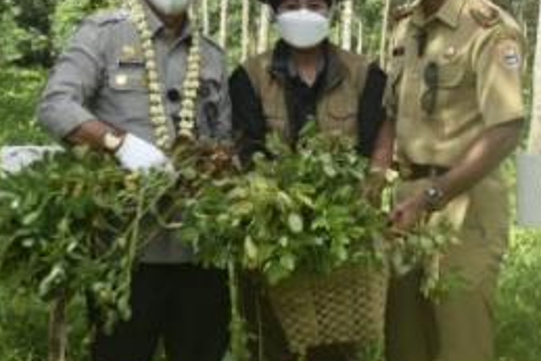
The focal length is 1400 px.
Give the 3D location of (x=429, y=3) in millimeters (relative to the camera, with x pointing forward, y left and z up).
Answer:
(4833, -548, 614)

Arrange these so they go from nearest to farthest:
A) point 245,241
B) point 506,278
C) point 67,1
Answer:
point 245,241
point 506,278
point 67,1

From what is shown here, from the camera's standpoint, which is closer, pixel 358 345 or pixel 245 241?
pixel 245 241

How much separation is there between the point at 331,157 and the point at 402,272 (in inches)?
17.0

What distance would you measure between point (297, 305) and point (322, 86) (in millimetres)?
842

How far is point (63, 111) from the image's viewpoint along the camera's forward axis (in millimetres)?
4259

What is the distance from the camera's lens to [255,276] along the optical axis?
4.33m

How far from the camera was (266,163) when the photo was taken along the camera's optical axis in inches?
157

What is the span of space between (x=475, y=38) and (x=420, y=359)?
1.14m

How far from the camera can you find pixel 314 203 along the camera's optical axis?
3.90 m

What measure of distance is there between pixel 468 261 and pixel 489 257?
8 centimetres

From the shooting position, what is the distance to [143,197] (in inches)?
156

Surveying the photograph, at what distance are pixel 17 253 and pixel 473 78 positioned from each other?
1.68 meters

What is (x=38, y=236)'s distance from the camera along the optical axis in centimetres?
391

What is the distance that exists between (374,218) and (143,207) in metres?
0.67

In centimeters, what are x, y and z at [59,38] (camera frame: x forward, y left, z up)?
(6694, 1015, 684)

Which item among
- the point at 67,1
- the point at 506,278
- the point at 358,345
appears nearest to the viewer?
the point at 358,345

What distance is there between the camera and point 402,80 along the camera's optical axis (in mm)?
4927

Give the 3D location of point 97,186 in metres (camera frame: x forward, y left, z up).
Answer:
(3.92, 0.49, -0.02)

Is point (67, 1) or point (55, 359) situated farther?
point (67, 1)

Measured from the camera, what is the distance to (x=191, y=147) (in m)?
4.12

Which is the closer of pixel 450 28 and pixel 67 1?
pixel 450 28

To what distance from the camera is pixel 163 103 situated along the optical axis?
445cm
